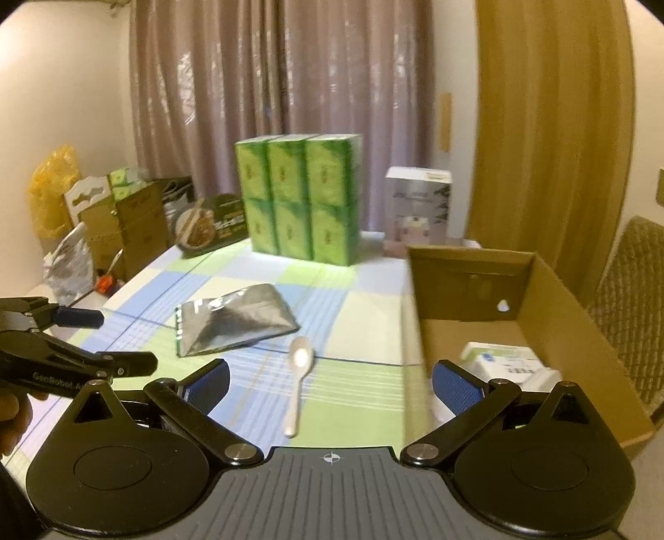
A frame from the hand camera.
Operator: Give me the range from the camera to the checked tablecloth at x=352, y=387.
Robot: I'd estimate 373 mm.
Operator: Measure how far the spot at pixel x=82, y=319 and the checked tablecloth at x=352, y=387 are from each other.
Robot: My estimate is 310 mm.
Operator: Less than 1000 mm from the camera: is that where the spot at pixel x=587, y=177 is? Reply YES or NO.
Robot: YES
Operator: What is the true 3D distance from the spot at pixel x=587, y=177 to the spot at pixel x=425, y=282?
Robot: Somewhere around 609 mm.
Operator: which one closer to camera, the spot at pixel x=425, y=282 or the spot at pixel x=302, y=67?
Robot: The spot at pixel x=425, y=282 sits closer.
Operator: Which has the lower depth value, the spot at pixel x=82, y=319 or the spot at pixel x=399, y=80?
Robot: Closer: the spot at pixel x=82, y=319
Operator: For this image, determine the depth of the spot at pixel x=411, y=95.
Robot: Looks like 1207 mm.
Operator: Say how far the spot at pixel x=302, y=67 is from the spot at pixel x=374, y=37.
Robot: Around 388 mm.
